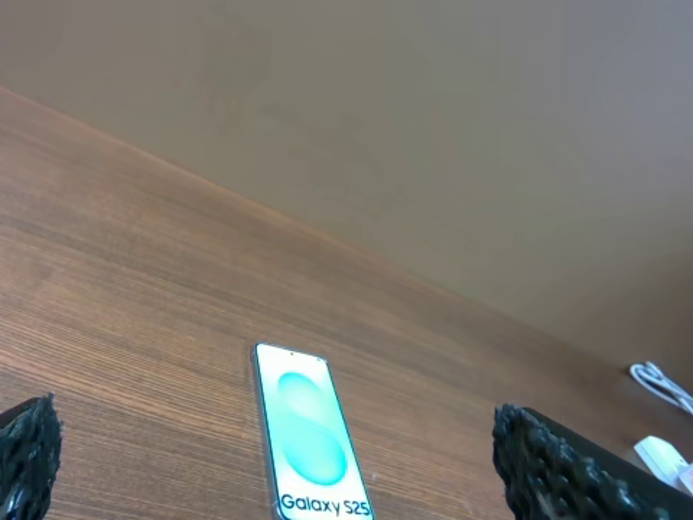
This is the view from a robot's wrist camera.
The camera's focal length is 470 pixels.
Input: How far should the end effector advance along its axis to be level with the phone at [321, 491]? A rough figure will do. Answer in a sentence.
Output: The forward offset of the phone at [321, 491] from the gripper's fingertips along the tool axis is 13 cm.
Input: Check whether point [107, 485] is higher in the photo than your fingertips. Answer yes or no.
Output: No.
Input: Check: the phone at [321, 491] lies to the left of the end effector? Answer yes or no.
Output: No.
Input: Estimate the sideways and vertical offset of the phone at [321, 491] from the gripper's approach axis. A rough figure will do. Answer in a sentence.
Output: The in-plane displacement from the gripper axis to the phone at [321, 491] amounts to 2 cm right and 19 cm down.
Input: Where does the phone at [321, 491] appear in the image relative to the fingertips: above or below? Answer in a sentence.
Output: In the image, the phone at [321, 491] is below the fingertips.
